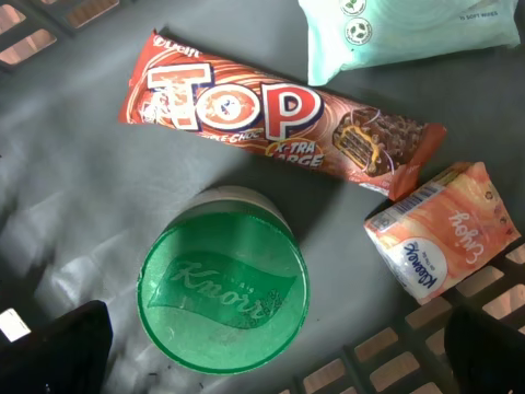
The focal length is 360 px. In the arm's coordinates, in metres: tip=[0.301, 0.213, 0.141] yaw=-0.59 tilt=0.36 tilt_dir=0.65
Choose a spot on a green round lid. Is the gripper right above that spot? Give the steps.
Green round lid: pixel (223, 296)
Where the gripper would land: (260, 274)
Gap right in the image ≈ -0.015 m
Gap up in the image ≈ -0.009 m
Image right, in the arm's axes = (cos(yaw), sin(yaw)) = (cos(-0.59), sin(-0.59)) = (0.831, -0.556)
Image up, in the arm's axes = (-sin(yaw), cos(yaw)) = (0.556, 0.831)
Move = gap right * image right + gap up * image up = -0.015 * (0.831, -0.556) + (-0.009) * (0.556, 0.831) = (-0.017, 0.001) m
Target = tip + move = (0.301, 0.213) + (-0.017, 0.001) = (0.284, 0.214) m
Length of the move = sqrt((-0.017)^2 + 0.001^2) = 0.017 m
Lined up (within 0.02 m)? 0.017 < 0.02, so yes
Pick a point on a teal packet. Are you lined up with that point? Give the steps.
Teal packet: pixel (366, 33)
Where the gripper would land: (260, 274)
Gap right in the image ≈ 0.060 m
Gap up in the image ≈ 0.110 m
Image right, in the arm's axes = (cos(yaw), sin(yaw)) = (cos(-0.59), sin(-0.59)) = (0.831, -0.556)
Image up, in the arm's axes = (-sin(yaw), cos(yaw)) = (0.556, 0.831)
Move = gap right * image right + gap up * image up = 0.060 * (0.831, -0.556) + 0.110 * (0.556, 0.831) = (0.111, 0.058) m
Target = tip + move = (0.301, 0.213) + (0.111, 0.058) = (0.412, 0.271) m
Length of the move = sqrt(0.111^2 + 0.058^2) = 0.125 m
Lined up (within 0.02 m)? 0.125 >= 0.02, so no
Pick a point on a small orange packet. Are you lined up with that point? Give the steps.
Small orange packet: pixel (446, 229)
Where the gripper would land: (260, 274)
Gap right in the image ≈ 0.107 m
Gap up in the image ≈ 0.005 m
Image right, in the arm's axes = (cos(yaw), sin(yaw)) = (cos(-0.59), sin(-0.59)) = (0.831, -0.556)
Image up, in the arm's axes = (-sin(yaw), cos(yaw)) = (0.556, 0.831)
Move = gap right * image right + gap up * image up = 0.107 * (0.831, -0.556) + 0.005 * (0.556, 0.831) = (0.092, -0.055) m
Target = tip + move = (0.301, 0.213) + (0.092, -0.055) = (0.393, 0.158) m
Length of the move = sqrt(0.092^2 + (-0.055)^2) = 0.107 m
Lined up (within 0.02 m)? 0.107 >= 0.02, so no
